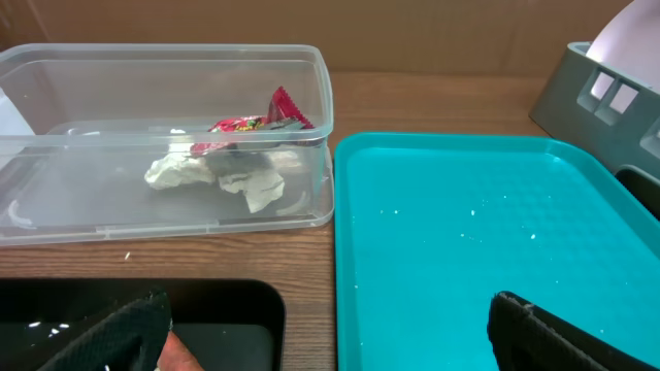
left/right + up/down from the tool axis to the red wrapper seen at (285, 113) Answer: 32 mm to the left / 13 mm up
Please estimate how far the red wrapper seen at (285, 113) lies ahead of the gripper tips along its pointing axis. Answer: 167 mm
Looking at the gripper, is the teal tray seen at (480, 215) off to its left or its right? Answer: right
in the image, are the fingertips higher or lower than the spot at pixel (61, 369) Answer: higher
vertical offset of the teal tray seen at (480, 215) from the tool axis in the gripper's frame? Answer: 98 mm down
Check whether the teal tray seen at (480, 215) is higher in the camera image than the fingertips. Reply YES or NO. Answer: YES
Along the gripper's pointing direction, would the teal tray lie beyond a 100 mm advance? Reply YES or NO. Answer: YES
